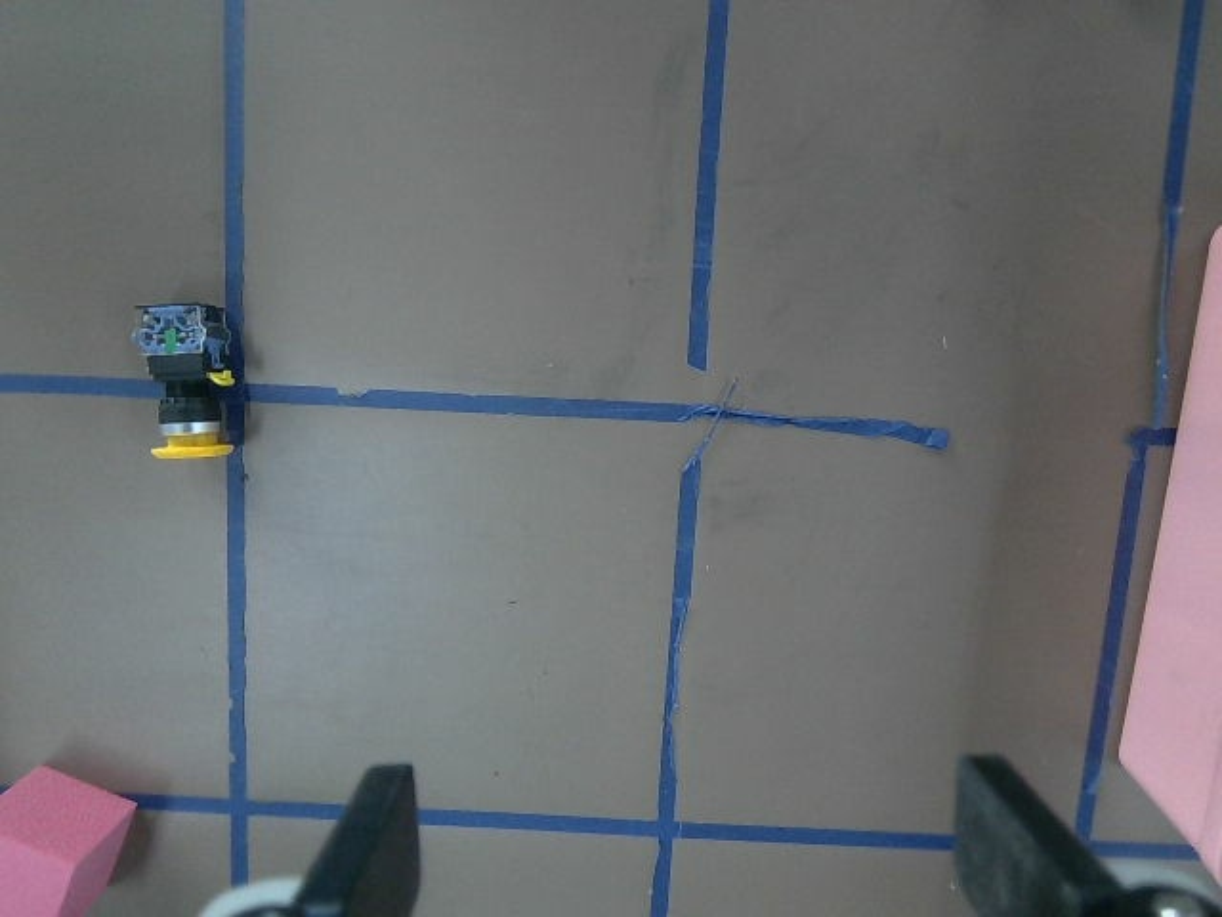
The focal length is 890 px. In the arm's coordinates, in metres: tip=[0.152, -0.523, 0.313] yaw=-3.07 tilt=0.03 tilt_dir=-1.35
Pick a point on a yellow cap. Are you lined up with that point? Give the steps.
Yellow cap: at (184, 444)
Spot straight below the gripper: (645, 524)
Error right in the image ≈ -0.231 m
Error up in the image ≈ 0.049 m
Image right, in the arm's axes = (cos(yaw), sin(yaw)) = (cos(-3.07), sin(-3.07)) = (-0.997, -0.072)
Image up, in the arm's axes = (-sin(yaw), cos(yaw)) = (0.072, -0.997)
Move = error right × image right + error up × image up = -0.231 × (-0.997, -0.072) + 0.049 × (0.072, -0.997) = (0.234, -0.032) m
Target = tip + move = (0.152, -0.523) + (0.234, -0.032) = (0.386, -0.555) m
Length of the move = √(0.234² + (-0.032)²) = 0.236 m
Lined up (within 0.02 m)? 0.236 ≥ 0.02, so no
